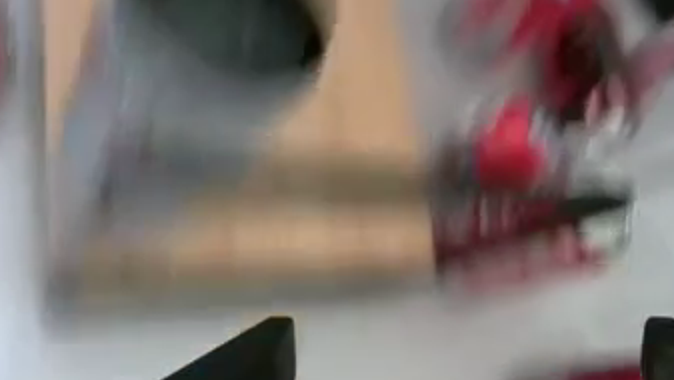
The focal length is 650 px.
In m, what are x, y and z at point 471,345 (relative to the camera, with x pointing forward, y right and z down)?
(0.418, 0.089, 0.103)

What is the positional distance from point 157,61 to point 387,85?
0.832 ft

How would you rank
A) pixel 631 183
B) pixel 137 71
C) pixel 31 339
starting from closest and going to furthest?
pixel 137 71
pixel 31 339
pixel 631 183

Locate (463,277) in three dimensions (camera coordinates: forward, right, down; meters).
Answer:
(0.399, 0.080, 0.055)

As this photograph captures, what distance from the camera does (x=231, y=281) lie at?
1.024 ft

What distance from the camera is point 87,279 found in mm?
284

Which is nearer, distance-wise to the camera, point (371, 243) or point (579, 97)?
point (371, 243)

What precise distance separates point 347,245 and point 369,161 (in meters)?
0.054

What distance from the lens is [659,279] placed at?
0.537 metres

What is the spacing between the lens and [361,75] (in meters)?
0.388

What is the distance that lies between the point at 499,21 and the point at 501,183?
0.115 meters

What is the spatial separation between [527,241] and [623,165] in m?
0.266

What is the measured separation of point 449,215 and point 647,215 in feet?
0.811

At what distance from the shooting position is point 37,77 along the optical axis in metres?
0.343

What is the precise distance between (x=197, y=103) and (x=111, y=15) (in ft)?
0.088

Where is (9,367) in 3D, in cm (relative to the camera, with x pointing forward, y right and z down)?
(29.7, -14.4, 7.9)

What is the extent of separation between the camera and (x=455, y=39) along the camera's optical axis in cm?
48.1

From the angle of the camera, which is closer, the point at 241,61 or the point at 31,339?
the point at 241,61

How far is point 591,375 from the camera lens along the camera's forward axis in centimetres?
35.4

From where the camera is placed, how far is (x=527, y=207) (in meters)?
0.345

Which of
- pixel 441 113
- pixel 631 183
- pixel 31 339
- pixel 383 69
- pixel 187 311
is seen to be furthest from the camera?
pixel 631 183

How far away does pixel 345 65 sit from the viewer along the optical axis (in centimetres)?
38.4

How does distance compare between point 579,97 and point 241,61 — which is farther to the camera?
point 579,97
